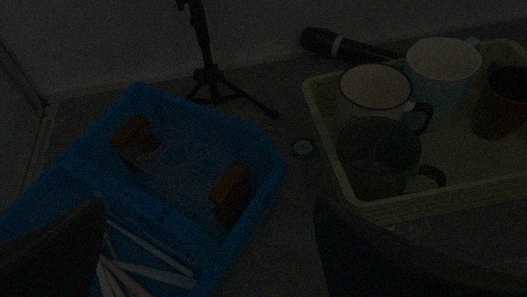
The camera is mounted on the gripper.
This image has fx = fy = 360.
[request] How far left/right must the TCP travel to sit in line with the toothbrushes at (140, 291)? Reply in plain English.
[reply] Lining my fingers up with the toothbrushes at (140, 291) takes a sideways move of 8 cm to the left.
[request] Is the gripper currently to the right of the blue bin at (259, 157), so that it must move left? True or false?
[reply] False.
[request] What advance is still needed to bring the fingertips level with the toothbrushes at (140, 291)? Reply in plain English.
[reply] The along-axis distance from the fingertips to the toothbrushes at (140, 291) works out to 7 cm.
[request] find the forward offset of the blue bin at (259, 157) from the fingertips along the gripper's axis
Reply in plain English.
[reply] The fingertips would draw level with the blue bin at (259, 157) after a forward move of 21 cm.
